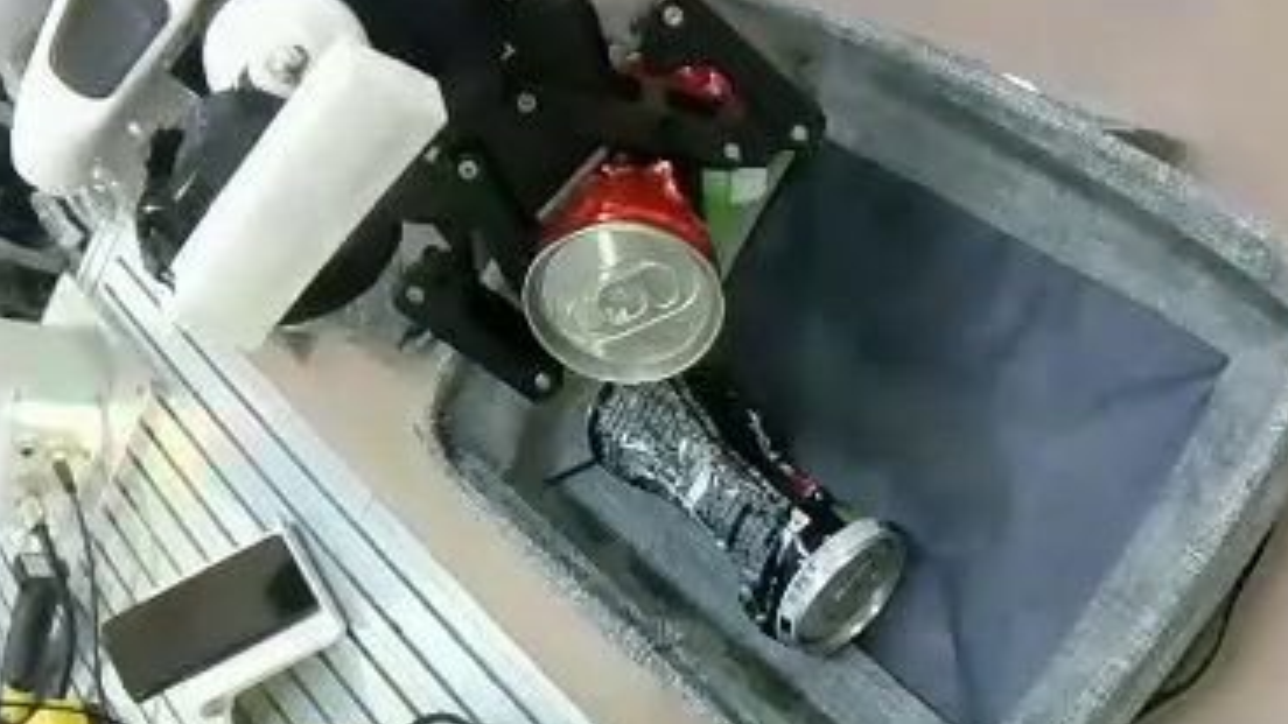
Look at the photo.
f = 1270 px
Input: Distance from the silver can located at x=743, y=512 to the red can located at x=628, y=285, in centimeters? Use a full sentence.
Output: The distance of the red can located at x=628, y=285 from the silver can located at x=743, y=512 is about 14.3 centimeters.
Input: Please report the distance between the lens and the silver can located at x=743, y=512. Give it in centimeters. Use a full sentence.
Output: The distance between the lens and the silver can located at x=743, y=512 is 45.4 centimeters.
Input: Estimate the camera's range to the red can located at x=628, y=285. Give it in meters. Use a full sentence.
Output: Measured from the camera, the red can located at x=628, y=285 is 0.330 meters away.
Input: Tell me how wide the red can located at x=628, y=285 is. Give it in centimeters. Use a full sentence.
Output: The real width of the red can located at x=628, y=285 is roughly 5.0 centimeters.
